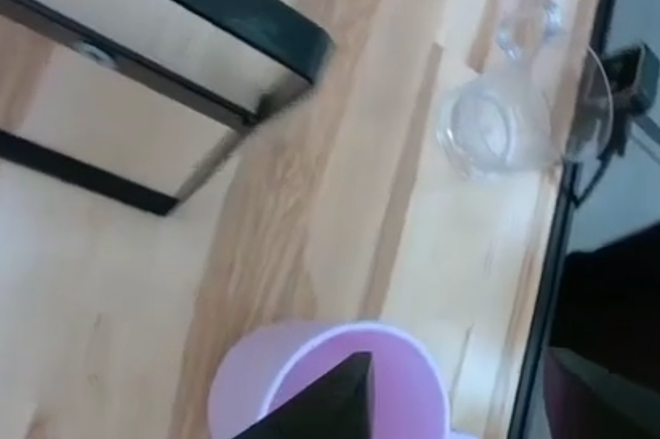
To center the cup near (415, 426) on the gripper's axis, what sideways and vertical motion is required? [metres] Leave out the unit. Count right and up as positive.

[-0.007, -0.090]

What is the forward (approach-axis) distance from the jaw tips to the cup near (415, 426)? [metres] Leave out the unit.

0.108

